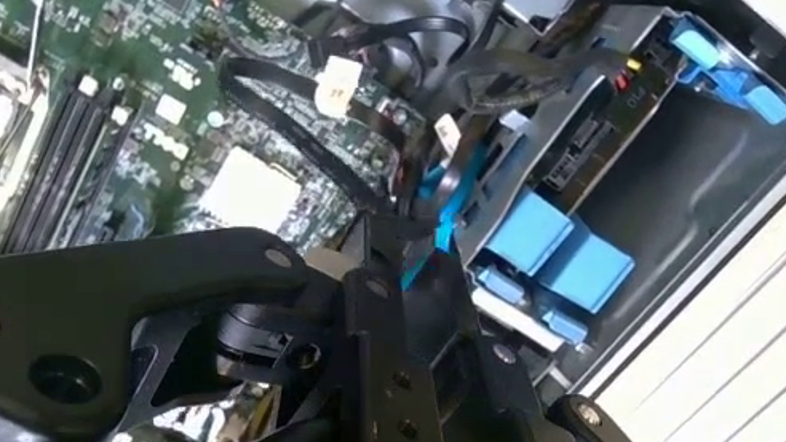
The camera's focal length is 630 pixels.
Prompt: For the drive cage to end up at the white plug, does it shift right or left?
Response: left

Prompt: width of the white plug more than 30 millimetres?
Response: nope

